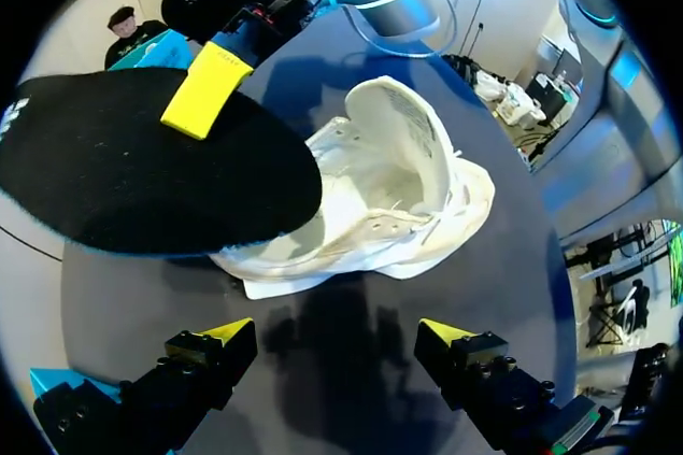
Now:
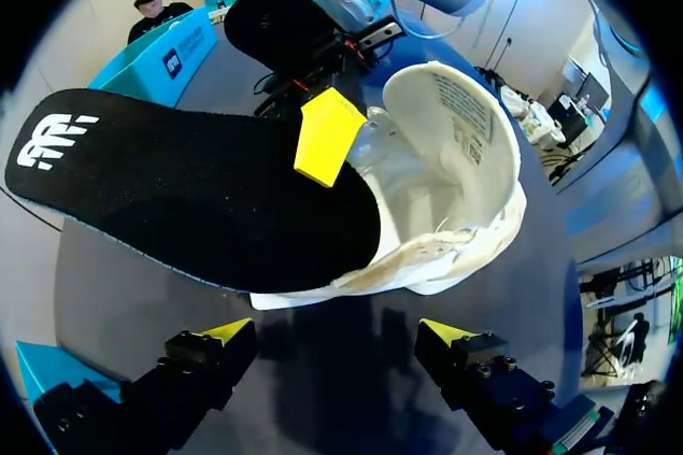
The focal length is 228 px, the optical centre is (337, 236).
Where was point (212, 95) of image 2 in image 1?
hidden
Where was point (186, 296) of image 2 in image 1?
[185, 305]
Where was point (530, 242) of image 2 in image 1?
[506, 224]
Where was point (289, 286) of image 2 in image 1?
moved
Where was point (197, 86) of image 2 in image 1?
hidden
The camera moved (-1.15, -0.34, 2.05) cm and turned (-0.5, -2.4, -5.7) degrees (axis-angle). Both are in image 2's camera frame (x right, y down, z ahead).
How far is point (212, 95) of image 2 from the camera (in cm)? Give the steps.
Same point in image 1: hidden, so can't triangulate
Depth by eye ~ 29.0 cm
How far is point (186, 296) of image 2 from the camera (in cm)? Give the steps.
Same point in image 1: (185, 305)
Lens distortion: too large to triangulate
Depth by eye ~ 18.8 cm
